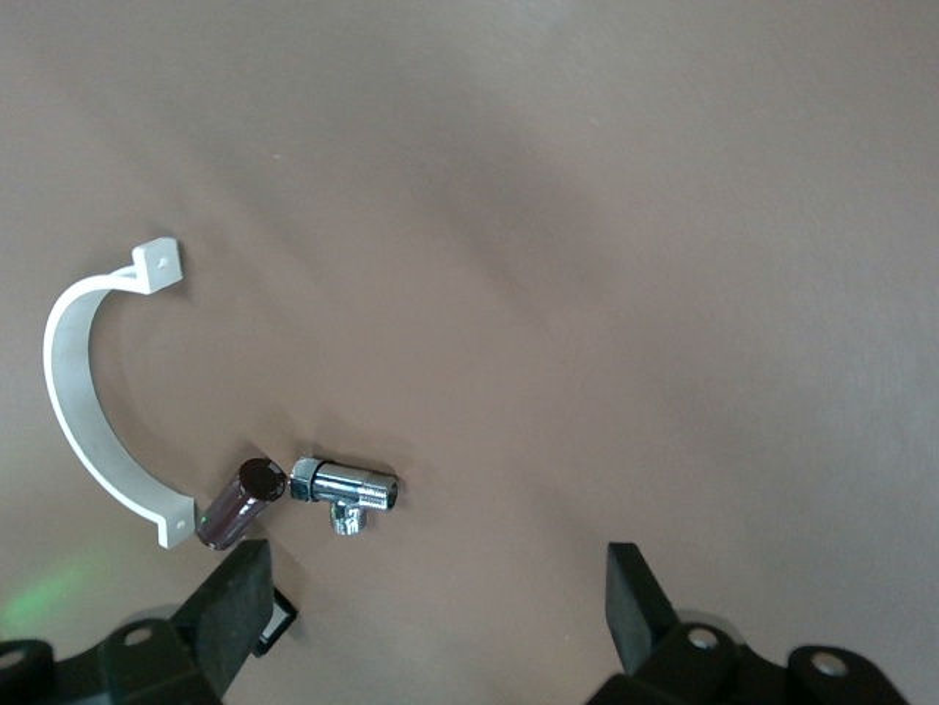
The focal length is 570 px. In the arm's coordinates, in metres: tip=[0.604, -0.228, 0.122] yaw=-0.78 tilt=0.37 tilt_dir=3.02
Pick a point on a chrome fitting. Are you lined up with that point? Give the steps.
Chrome fitting: pixel (345, 488)
Spot straight below the gripper: (529, 408)
Gap right in the image ≈ -0.097 m
Gap up in the image ≈ -0.051 m
Image right, in the arm's axes = (cos(yaw), sin(yaw)) = (cos(-0.78), sin(-0.78)) = (0.711, -0.703)
Image up, in the arm's axes = (-sin(yaw), cos(yaw)) = (0.703, 0.711)
Move = gap right * image right + gap up * image up = -0.097 * (0.711, -0.703) + (-0.051) * (0.703, 0.711) = (-0.105, 0.032) m
Target = tip + move = (0.604, -0.228) + (-0.105, 0.032) = (0.499, -0.196) m
Distance to move = sqrt((-0.105)^2 + 0.032^2) = 0.110 m
Lined up (within 0.02 m)? 0.110 >= 0.02, so no
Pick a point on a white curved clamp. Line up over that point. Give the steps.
White curved clamp: pixel (88, 413)
Spot straight below the gripper: (529, 408)
Gap right in the image ≈ -0.293 m
Gap up in the image ≈ -0.034 m
Image right, in the arm's axes = (cos(yaw), sin(yaw)) = (cos(-0.78), sin(-0.78)) = (0.711, -0.703)
Image up, in the arm's axes = (-sin(yaw), cos(yaw)) = (0.703, 0.711)
Move = gap right * image right + gap up * image up = -0.293 * (0.711, -0.703) + (-0.034) * (0.703, 0.711) = (-0.232, 0.182) m
Target = tip + move = (0.604, -0.228) + (-0.232, 0.182) = (0.372, -0.046) m
Distance to move = sqrt((-0.232)^2 + 0.182^2) = 0.295 m
Lined up to begin with (within 0.02 m)? 0.295 >= 0.02, so no
